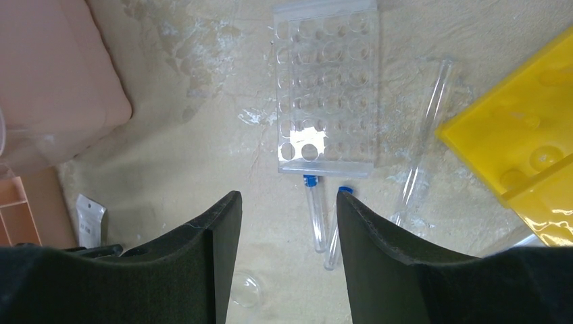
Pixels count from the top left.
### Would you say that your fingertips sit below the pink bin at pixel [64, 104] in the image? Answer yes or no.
Yes.

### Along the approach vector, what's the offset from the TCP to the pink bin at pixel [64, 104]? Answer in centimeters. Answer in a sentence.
Along where the gripper points, the separation between its tips and the pink bin at pixel [64, 104] is 12.5 centimeters.

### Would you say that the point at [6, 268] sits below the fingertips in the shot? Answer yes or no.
Yes.

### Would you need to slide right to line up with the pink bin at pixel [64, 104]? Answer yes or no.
no

